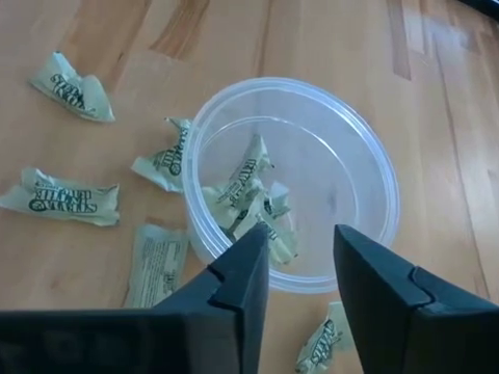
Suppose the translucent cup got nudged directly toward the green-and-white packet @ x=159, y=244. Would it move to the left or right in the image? left
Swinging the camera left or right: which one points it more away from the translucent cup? left
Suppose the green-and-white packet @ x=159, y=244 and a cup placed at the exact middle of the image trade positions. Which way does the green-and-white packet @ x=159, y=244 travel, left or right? right
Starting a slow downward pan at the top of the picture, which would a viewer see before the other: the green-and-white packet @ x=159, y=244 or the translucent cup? the translucent cup
